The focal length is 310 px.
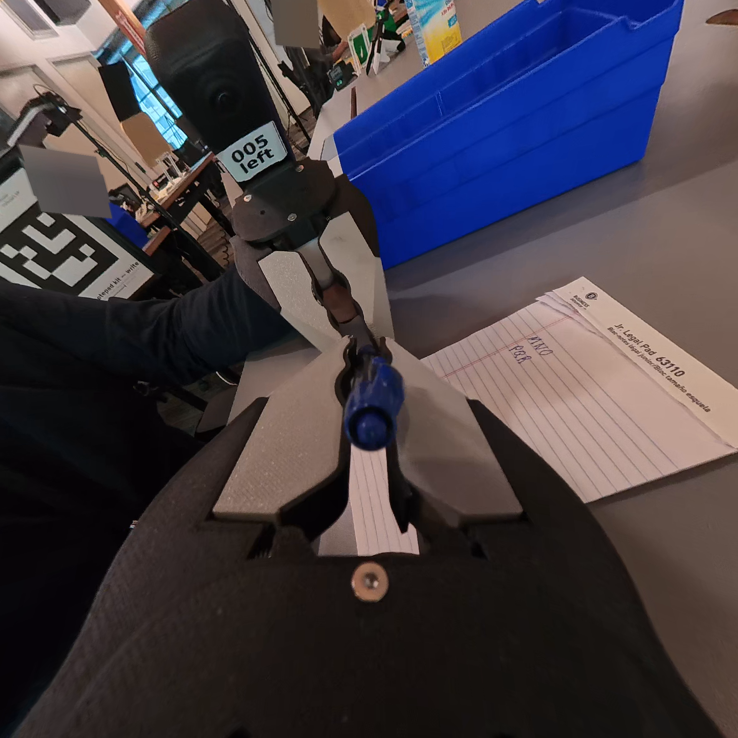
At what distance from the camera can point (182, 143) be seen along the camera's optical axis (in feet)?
13.226

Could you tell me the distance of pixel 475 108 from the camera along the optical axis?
222 millimetres

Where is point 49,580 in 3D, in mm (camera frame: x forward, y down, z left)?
(273, 187, 282)

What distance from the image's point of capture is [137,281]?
740 mm

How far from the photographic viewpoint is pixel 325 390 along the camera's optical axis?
0.322ft

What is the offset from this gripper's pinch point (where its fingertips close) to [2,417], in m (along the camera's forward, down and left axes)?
(0.130, 0.059, 0.335)

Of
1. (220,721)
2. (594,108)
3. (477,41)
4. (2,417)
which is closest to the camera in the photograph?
(220,721)

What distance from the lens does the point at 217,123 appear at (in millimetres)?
162

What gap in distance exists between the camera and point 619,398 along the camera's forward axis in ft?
0.534

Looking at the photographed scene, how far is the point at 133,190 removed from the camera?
258.6 cm

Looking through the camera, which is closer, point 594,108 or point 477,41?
point 594,108

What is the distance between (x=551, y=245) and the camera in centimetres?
25.0

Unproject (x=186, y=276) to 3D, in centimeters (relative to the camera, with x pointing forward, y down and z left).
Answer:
(209.2, -62.2, 123.5)

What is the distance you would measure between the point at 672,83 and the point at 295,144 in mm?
5038

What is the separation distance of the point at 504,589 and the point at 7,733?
467 millimetres

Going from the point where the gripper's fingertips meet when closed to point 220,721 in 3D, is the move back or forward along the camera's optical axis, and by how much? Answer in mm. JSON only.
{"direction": "back", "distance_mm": 115}

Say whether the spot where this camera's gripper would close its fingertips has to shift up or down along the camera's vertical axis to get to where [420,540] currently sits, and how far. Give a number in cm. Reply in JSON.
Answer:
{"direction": "down", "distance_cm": 10.7}

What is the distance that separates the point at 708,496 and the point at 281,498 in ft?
0.567

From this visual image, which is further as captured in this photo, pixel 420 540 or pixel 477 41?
pixel 477 41

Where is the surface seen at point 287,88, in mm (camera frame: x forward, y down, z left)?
(4593, -4165, 1212)

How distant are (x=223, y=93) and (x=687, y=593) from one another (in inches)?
11.50

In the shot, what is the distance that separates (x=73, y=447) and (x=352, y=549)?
321 millimetres

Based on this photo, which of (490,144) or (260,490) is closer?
(260,490)

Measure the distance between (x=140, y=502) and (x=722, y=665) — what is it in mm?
447

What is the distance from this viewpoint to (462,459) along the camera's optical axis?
76mm

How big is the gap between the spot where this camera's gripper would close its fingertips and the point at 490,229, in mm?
224

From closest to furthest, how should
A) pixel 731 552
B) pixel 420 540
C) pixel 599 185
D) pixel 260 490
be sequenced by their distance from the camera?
pixel 260 490, pixel 731 552, pixel 420 540, pixel 599 185
